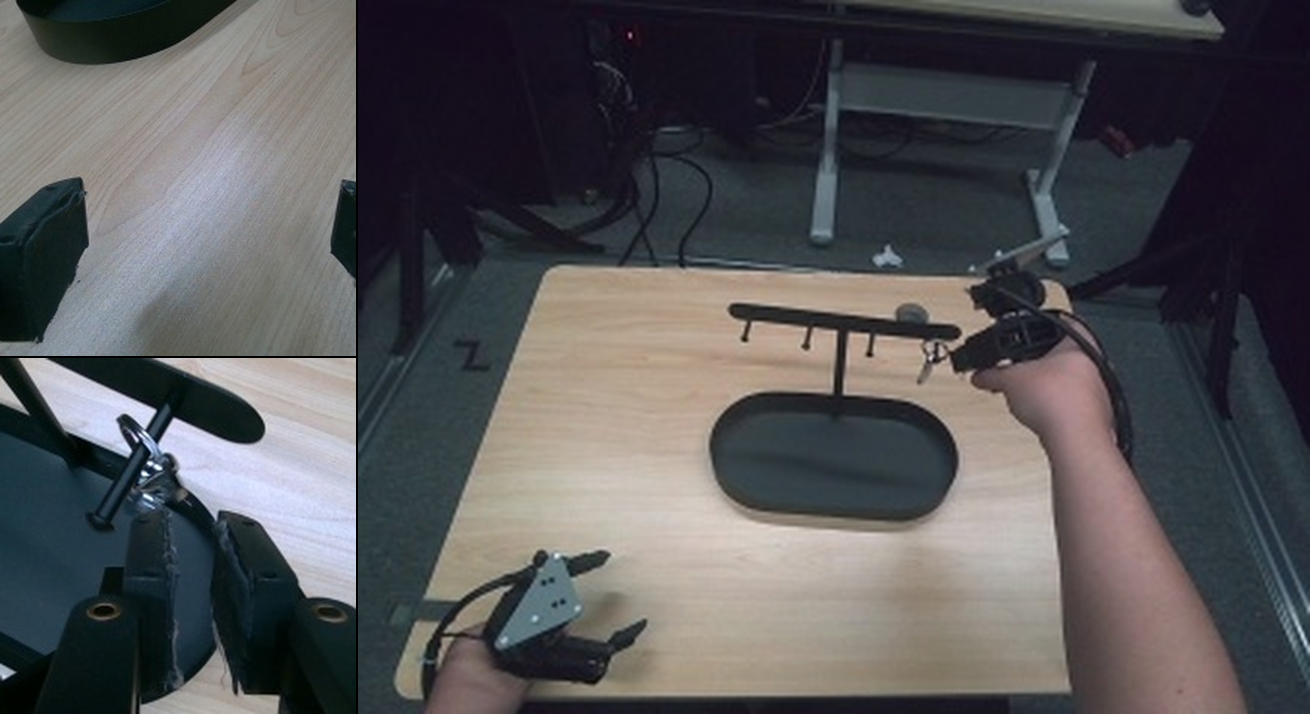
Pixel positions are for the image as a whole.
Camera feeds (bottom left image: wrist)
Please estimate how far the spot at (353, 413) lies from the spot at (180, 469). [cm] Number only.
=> 13
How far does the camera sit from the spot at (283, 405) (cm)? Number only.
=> 32
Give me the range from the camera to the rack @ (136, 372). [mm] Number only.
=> 112
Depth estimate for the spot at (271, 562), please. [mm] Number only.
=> 82
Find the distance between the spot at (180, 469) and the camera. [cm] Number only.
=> 31
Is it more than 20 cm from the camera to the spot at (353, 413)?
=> Yes.
